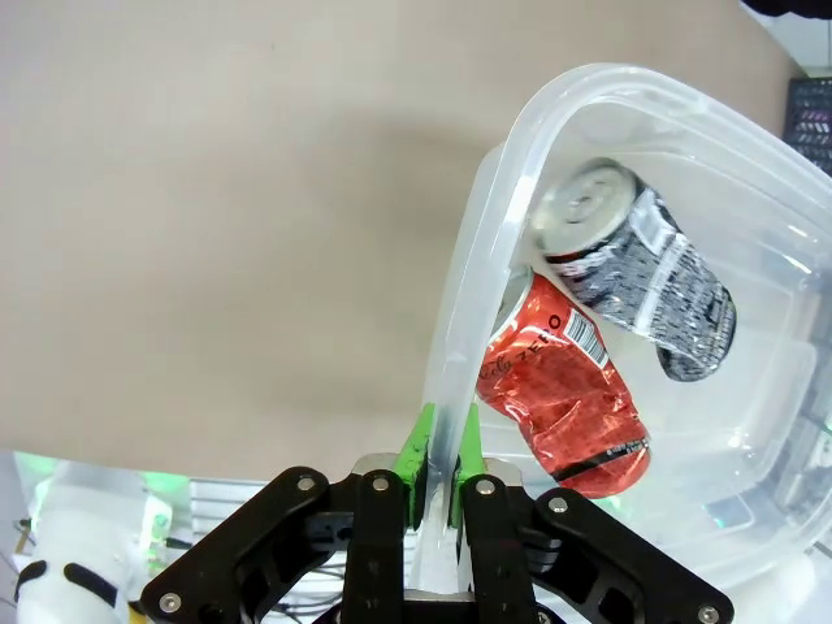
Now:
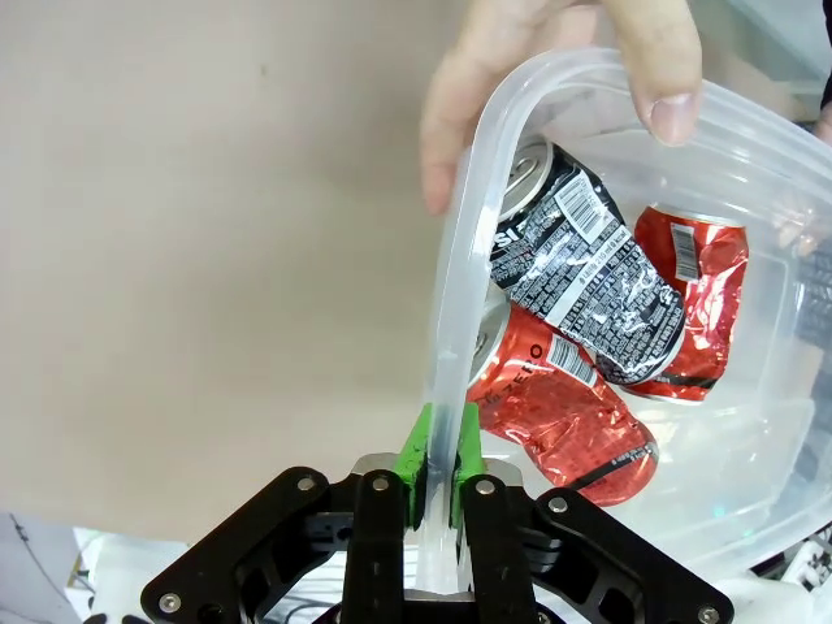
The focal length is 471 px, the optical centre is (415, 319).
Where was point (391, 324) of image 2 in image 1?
[400, 204]
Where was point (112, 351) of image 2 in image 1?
[79, 220]
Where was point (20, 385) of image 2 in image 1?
out of view
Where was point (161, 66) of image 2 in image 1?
out of view
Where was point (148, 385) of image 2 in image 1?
[116, 262]
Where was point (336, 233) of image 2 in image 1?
[349, 97]
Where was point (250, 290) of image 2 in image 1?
[247, 151]
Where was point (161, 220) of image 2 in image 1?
[159, 70]
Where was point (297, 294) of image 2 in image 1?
[299, 159]
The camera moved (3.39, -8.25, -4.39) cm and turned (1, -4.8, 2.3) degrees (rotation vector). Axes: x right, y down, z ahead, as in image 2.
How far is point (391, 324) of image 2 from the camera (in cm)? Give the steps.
Match in image 1: (400, 204)
Lens distortion: small
With the camera's turn undone = (400, 204) rotated by (-1, 4.8, -2.3) degrees = (435, 213)
Disparity in y = 213 - 324 = -111 px
Pixels from centre = 213 - 319 = -106 px
Depth = (focal length × move down - pixels from centre × move ahead) / disparity = (471 × (-8.25) - (-106) × (-4.39)) / (-111) = (-3885.75 - 465.34) / (-111) = -4351.09 / (-111) = 39.2 cm
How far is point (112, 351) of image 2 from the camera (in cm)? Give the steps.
Match in image 1: (79, 220)
Lens distortion: too large to triangulate
Depth ≈ 33.1 cm
